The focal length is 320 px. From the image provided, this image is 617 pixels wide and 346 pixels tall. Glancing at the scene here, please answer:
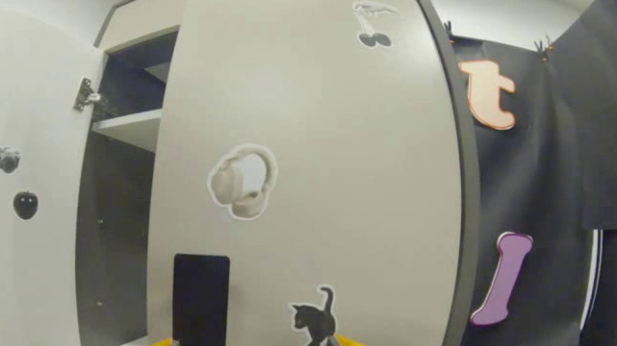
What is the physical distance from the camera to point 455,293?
24.8 cm

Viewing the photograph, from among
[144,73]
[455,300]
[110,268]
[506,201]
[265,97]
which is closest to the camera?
[455,300]

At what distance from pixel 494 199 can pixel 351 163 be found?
67.9 centimetres

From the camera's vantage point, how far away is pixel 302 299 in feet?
0.835

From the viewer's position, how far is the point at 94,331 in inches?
13.51

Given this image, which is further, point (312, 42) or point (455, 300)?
point (312, 42)

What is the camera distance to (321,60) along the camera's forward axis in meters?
0.313

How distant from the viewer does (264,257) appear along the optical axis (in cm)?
26.6

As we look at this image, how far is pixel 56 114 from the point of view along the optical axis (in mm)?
334

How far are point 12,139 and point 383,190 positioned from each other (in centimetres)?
45.1

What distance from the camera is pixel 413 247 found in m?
0.262

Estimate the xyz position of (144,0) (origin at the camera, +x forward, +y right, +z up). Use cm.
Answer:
(43.5, -27.5, 39.3)

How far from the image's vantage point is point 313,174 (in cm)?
28.2

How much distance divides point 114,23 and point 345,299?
0.626 meters

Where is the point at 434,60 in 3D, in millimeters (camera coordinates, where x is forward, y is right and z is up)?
(307, 147, 148)

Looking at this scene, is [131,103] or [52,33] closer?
[52,33]

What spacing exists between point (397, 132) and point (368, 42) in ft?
0.412

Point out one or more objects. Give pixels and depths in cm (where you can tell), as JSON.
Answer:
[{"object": "long black handle", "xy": [199, 340]}, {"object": "small black cat sticker", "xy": [314, 320], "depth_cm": 24.9}]
